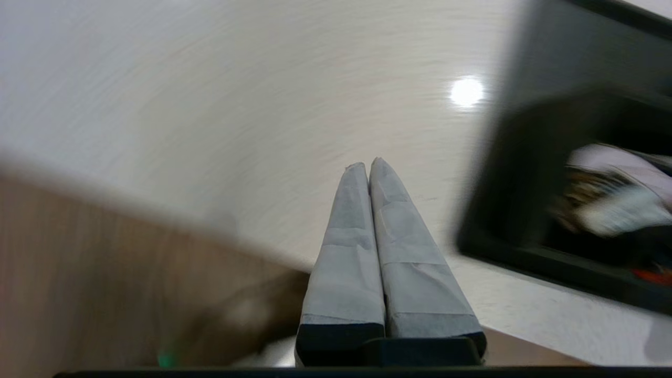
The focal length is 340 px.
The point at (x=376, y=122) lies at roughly 309 mm from the camera.
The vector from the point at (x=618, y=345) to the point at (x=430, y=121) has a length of 300 mm.
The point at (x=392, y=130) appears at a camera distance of 311 mm.
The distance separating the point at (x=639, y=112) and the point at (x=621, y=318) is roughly 228 mm.
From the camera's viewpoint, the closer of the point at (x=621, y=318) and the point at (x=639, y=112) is the point at (x=639, y=112).
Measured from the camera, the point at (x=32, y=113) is 292 mm away.
